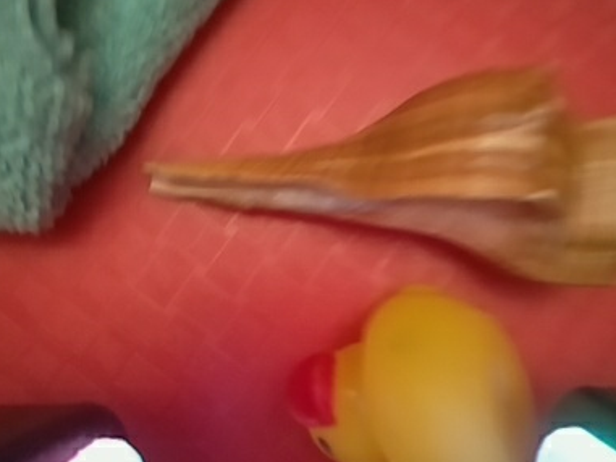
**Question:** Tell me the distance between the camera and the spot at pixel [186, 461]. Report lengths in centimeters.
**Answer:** It's roughly 8.7 cm from the lens.

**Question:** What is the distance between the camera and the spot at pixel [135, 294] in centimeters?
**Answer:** It's about 8.8 cm away.

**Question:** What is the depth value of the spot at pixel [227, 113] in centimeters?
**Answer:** 8.9 cm, roughly.

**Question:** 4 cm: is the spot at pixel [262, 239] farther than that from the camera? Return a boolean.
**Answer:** True

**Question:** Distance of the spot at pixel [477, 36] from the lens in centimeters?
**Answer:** Somewhere near 9.0 cm.

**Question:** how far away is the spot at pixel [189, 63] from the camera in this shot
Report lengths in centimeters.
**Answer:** About 8.9 cm from the camera.

